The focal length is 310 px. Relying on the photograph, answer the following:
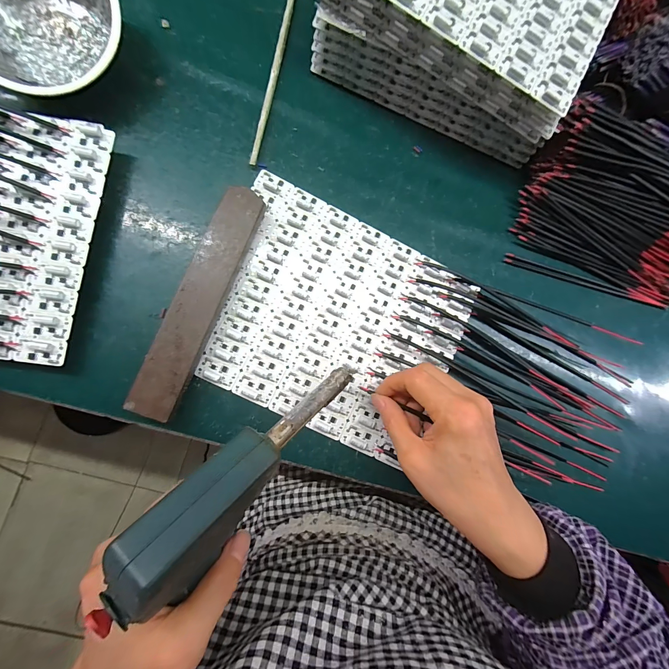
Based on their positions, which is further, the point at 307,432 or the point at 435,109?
the point at 435,109

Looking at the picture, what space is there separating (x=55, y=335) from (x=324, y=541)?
290 mm

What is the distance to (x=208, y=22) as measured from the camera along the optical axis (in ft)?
0.982

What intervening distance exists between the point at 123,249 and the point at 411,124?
0.307 metres

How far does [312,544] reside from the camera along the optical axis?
292 mm

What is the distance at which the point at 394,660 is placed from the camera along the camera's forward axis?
0.603ft

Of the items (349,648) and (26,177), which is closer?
(349,648)

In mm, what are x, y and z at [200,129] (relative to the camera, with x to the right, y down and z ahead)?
(-126, -192, 289)

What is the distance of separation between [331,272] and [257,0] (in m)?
0.284

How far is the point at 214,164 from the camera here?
0.288 meters

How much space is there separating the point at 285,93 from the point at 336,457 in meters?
0.352

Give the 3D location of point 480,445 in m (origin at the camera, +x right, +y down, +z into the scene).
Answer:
(0.094, 0.072, 0.199)

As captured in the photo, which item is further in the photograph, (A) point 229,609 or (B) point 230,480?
(A) point 229,609

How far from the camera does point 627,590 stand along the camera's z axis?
0.211m

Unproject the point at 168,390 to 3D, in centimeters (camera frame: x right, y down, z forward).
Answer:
(-13.0, 4.4, 24.0)

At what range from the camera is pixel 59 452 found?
830 millimetres

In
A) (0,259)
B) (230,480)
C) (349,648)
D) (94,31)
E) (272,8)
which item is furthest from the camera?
(272,8)

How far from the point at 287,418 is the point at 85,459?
976mm

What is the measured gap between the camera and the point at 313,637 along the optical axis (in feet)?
0.672

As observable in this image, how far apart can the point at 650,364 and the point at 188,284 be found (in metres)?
0.467

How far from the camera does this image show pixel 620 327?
1.087ft

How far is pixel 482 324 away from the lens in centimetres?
31.0

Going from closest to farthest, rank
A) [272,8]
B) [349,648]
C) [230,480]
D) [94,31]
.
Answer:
[230,480]
[349,648]
[94,31]
[272,8]
